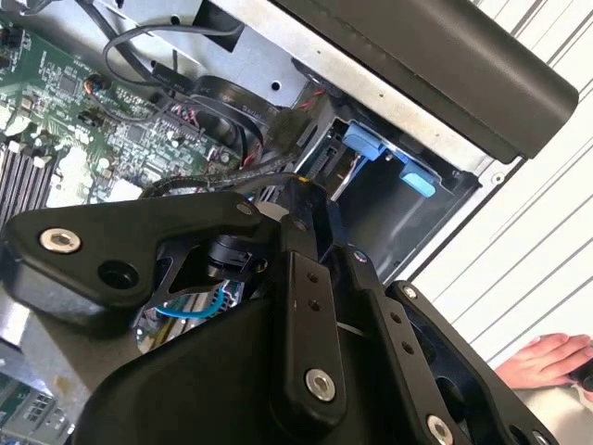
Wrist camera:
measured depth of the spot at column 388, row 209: 23.2 cm
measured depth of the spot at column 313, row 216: 15.3 cm
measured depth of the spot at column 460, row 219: 16.7 cm
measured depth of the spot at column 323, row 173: 17.6 cm
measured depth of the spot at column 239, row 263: 11.1 cm
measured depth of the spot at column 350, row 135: 15.5 cm
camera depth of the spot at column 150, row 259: 7.7 cm
